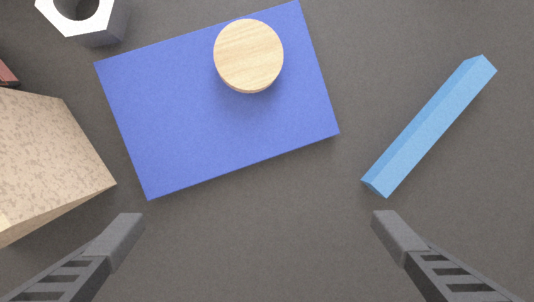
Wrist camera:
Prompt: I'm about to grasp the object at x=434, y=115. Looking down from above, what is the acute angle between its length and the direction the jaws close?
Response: 48 deg

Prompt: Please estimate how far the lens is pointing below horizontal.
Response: 83 deg

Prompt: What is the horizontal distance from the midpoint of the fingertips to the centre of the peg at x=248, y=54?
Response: 8.2 centimeters

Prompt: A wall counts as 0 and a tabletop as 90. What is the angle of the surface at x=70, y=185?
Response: 0 deg

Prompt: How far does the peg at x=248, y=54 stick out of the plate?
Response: 1.2 centimeters

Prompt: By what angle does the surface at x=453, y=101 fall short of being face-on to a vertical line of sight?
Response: 0 deg

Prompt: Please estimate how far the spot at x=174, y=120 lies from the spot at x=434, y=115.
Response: 17.2 centimeters

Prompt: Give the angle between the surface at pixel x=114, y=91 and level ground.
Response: 0 deg

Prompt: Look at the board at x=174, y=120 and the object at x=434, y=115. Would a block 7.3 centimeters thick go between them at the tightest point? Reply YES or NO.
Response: NO

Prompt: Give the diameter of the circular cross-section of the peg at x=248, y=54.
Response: 4.1 centimeters

